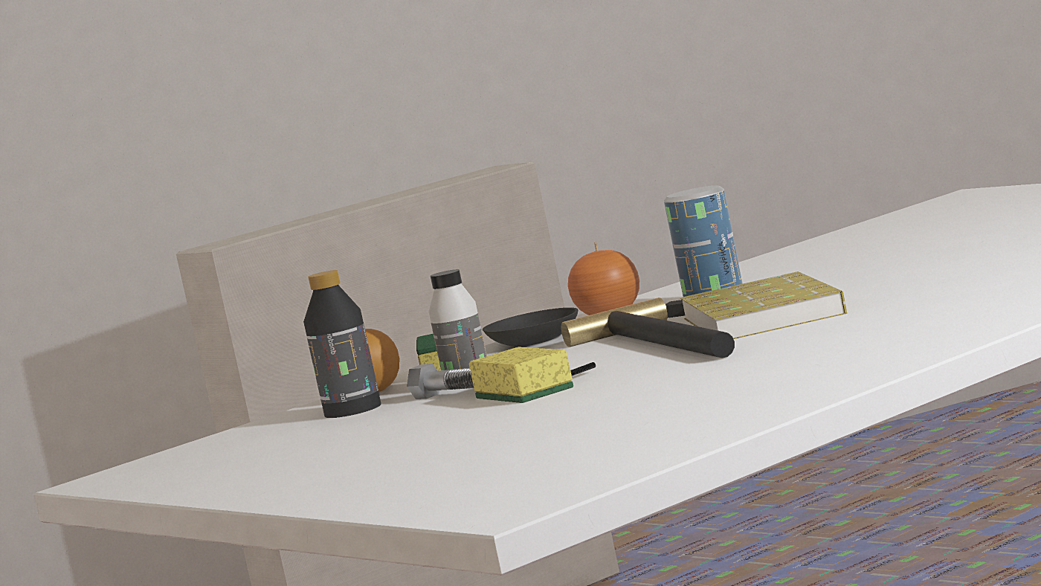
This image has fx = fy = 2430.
The distance from the camera to the book at (764, 305) is 2.4 m.
When the point at (93, 279) and the can at (703, 239) are compared by camera distance, the farther is the point at (93, 279).
Along the viewing axis, the point at (486, 312) lies beyond the bottle at (454, 322) by 2.2 m.
Given the point at (359, 0) and the point at (523, 323), the farther one from the lens is the point at (359, 0).
Comparing the point at (826, 315) and the point at (299, 547), the smaller distance from the camera belongs to the point at (299, 547).
Measured point to point, the bottle at (454, 322) and the book at (764, 305) are 0.3 m apart.
